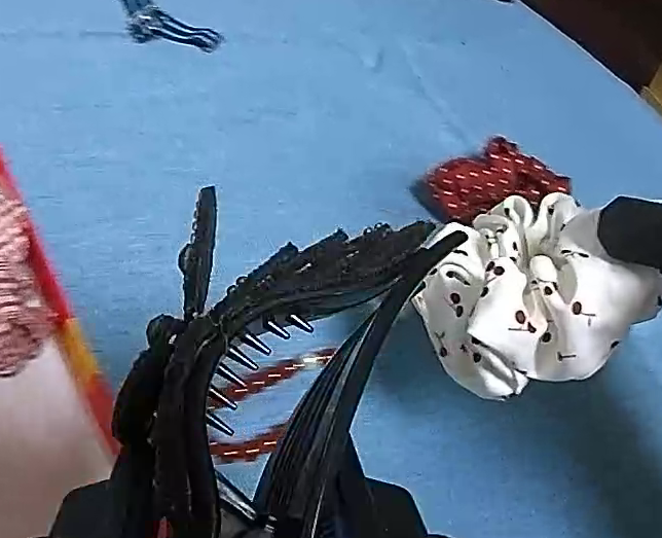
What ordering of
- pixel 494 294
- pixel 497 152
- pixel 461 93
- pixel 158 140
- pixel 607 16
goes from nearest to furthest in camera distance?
1. pixel 494 294
2. pixel 158 140
3. pixel 497 152
4. pixel 461 93
5. pixel 607 16

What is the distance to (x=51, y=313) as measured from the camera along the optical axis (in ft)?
0.695

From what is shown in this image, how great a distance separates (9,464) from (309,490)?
140mm

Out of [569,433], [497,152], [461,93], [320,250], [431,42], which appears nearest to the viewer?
[320,250]

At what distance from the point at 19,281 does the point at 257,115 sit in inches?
8.20

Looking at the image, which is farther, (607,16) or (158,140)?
(607,16)

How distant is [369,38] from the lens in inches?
20.20

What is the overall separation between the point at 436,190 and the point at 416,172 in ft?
0.113

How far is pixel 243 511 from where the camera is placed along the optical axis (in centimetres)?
9.5

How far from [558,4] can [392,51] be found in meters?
2.794

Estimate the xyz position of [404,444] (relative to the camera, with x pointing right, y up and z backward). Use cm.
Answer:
(3.0, -6.9, -24.4)

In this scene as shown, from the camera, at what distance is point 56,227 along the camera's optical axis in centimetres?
27.1

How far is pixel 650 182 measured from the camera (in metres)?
0.479

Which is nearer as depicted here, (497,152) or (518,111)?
(497,152)

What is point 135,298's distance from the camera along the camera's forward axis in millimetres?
256

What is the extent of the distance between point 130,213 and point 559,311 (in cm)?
20.3

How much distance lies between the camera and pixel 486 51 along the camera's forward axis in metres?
0.570

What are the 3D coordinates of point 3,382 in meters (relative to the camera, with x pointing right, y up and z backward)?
(-0.117, -0.041, -0.204)

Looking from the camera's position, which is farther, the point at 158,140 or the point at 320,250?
the point at 158,140

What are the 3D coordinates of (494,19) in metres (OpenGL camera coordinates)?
(0.192, 0.278, -0.659)

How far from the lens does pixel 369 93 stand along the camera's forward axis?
0.440 meters

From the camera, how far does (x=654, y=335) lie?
34.0cm

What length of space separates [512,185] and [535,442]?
0.495 ft
